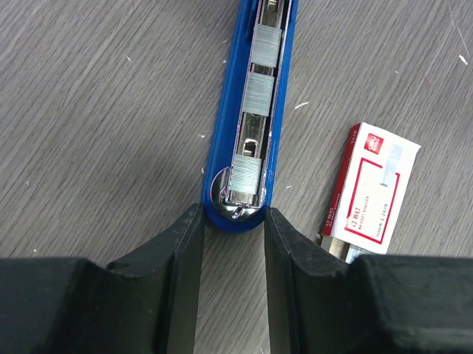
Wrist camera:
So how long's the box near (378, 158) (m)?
0.068
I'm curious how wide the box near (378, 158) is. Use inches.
1.6
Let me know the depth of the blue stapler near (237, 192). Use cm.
14.2
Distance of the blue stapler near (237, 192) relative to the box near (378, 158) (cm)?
8.5
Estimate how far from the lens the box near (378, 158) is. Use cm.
16.4
